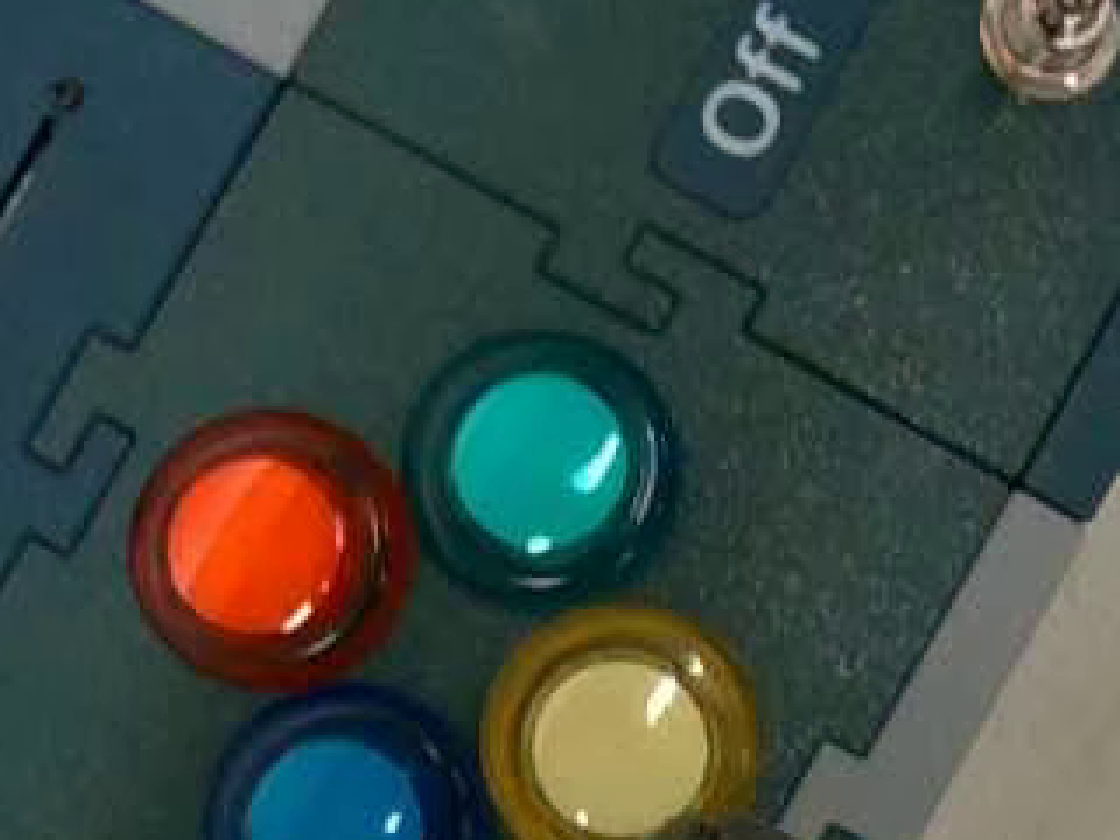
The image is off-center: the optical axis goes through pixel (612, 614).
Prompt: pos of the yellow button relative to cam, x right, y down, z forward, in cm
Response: (0.1, 1.4, 17.3)

